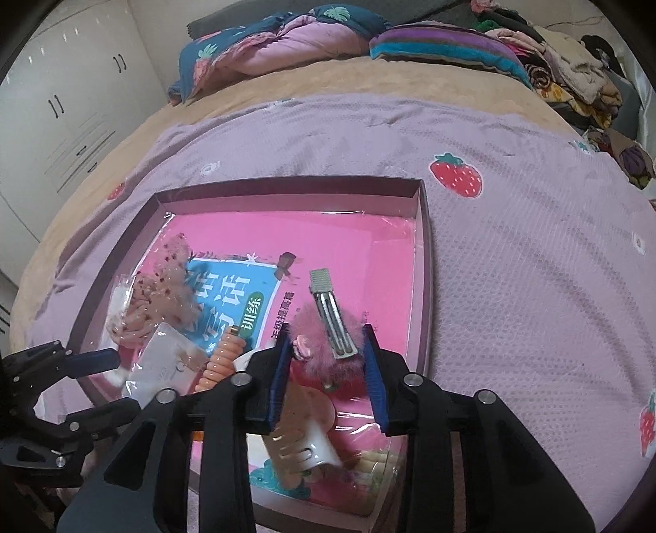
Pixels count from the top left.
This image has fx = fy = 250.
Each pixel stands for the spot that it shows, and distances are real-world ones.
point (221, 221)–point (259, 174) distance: 7.3 cm
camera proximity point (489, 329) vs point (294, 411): point (294, 411)
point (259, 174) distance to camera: 26.9 cm
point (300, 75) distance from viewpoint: 64.7 cm
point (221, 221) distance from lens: 24.0 cm
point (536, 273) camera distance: 13.9 cm
